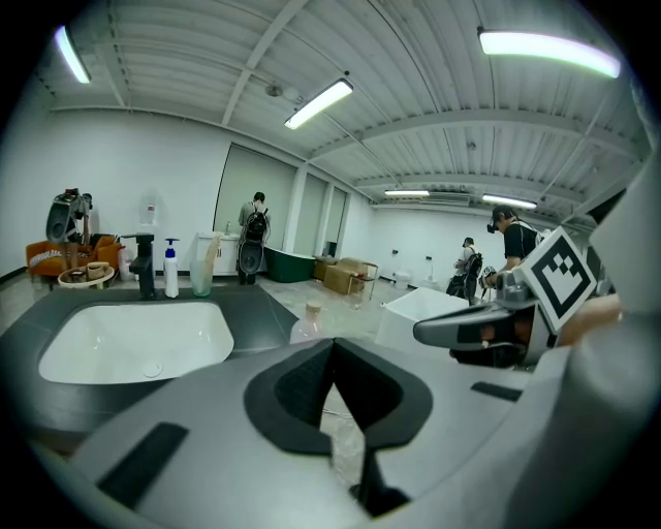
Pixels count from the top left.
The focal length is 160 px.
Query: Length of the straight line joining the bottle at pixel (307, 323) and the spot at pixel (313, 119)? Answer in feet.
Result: I'd say 9.6 ft.
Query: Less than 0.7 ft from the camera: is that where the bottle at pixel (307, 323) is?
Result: no
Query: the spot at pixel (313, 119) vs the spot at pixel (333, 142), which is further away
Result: The spot at pixel (333, 142) is more distant.
